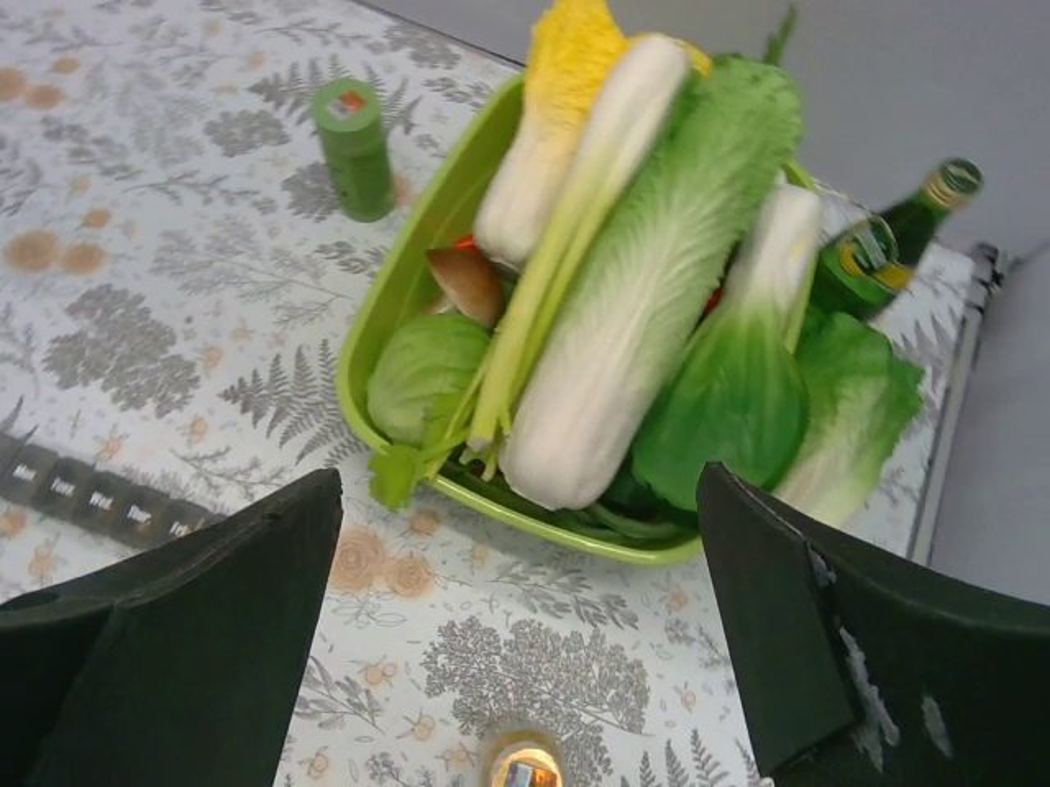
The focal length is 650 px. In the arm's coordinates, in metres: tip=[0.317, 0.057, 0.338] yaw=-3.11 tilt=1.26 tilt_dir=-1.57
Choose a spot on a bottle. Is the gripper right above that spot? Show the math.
Bottle: pixel (865, 266)
Where the gripper would land: (488, 601)
Offset right in the image ≈ 0.247 m
Offset up in the image ≈ 0.208 m
Image right, in the arm's axes = (cos(yaw), sin(yaw)) = (cos(-3.11), sin(-3.11)) = (-1.000, -0.032)
Image up, in the arm's axes = (-sin(yaw), cos(yaw)) = (0.032, -1.000)
Move = offset right × image right + offset up × image up = 0.247 × (-1.000, -0.032) + 0.208 × (0.032, -1.000) = (-0.240, -0.216) m
New position = tip + move = (0.317, 0.057) + (-0.240, -0.216) = (0.077, -0.159) m
Distance to move = √((-0.240)² + (-0.216)²) = 0.323 m
Lined up (within 0.02 m)? 0.323 ≥ 0.02, so no
